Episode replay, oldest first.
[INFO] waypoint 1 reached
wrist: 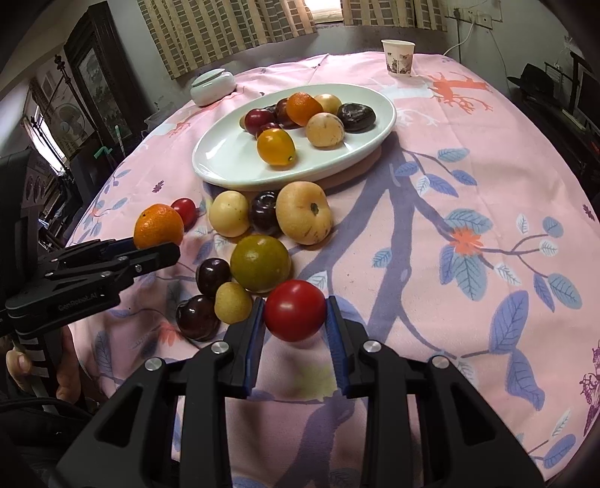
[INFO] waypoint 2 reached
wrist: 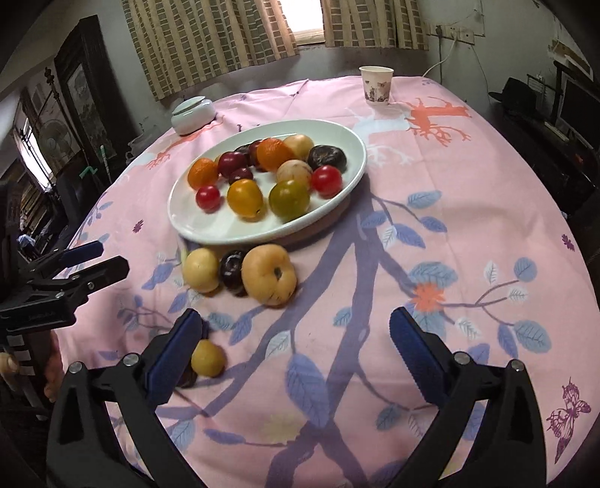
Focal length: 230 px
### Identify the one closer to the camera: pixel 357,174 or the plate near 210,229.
pixel 357,174

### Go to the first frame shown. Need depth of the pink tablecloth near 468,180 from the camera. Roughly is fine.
166 millimetres

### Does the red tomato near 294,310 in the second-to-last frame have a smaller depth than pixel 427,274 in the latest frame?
yes

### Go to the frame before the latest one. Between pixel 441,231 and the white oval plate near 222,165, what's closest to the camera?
pixel 441,231

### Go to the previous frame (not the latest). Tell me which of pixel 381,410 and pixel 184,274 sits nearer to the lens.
pixel 381,410

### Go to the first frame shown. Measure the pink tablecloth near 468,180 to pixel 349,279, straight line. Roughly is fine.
152 millimetres

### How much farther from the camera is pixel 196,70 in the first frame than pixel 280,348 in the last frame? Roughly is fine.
875 millimetres

